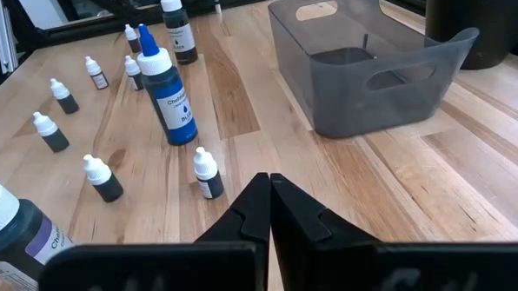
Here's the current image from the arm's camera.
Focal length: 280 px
- wrist-cam fingertip alignment to the purple-capped bottle at (12, 238): left by 12.7 centimetres and down by 4.2 centimetres
- forward reach from the gripper tips to the white cap at (97, 170): 10.8 centimetres
- the blue-capped bottle at (162, 81) offset left or right of the jaws: left by 8.3 centimetres
- remaining stroke from the fingertips to the blue-capped bottle at (162, 81): 15.2 centimetres
- the purple-capped bottle at (12, 238) ahead of fingertips along the gripper's axis: 1.7 centimetres
